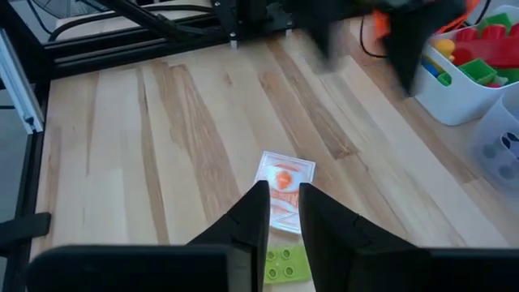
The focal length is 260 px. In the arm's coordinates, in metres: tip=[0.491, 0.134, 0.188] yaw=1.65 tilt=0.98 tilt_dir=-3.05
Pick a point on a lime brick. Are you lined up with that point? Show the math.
Lime brick: at (285, 265)
Going straight down, the gripper lands at: (274, 272)
Gap right in the picture ~ 0.012 m
Gap up in the picture ~ 0.006 m
Picture right, in the arm's axes = (cos(yaw), sin(yaw)) = (cos(1.65), sin(1.65)) = (-0.079, 0.997)
Picture up, in the arm's axes = (-sin(yaw), cos(yaw)) = (-0.997, -0.079)
Move = gap right * picture right + gap up * picture up = 0.012 * (-0.079, 0.997) + 0.006 * (-0.997, -0.079) = (-0.007, 0.011) m
Target = tip + move = (0.491, 0.134) + (-0.007, 0.011) = (0.484, 0.145) m
Length of the move = sqrt((-0.007)**2 + 0.011**2) = 0.013 m
Lined up (within 0.02 m)? 0.013 < 0.02, so yes
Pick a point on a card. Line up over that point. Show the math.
Card: at (283, 188)
Going straight down, the gripper lands at: (274, 272)
Gap right in the picture ~ 0.013 m
Gap up in the picture ~ 0.088 m
Picture right, in the arm's axes = (cos(yaw), sin(yaw)) = (cos(1.65), sin(1.65)) = (-0.079, 0.997)
Picture up, in the arm's axes = (-sin(yaw), cos(yaw)) = (-0.997, -0.079)
Move = gap right * picture right + gap up * picture up = 0.013 * (-0.079, 0.997) + 0.088 * (-0.997, -0.079) = (-0.089, 0.006) m
Target = tip + move = (0.491, 0.134) + (-0.089, 0.006) = (0.402, 0.140) m
Length of the move = sqrt((-0.089)**2 + 0.006**2) = 0.089 m
Already lined up (within 0.02 m)? 0.089 >= 0.02, so no
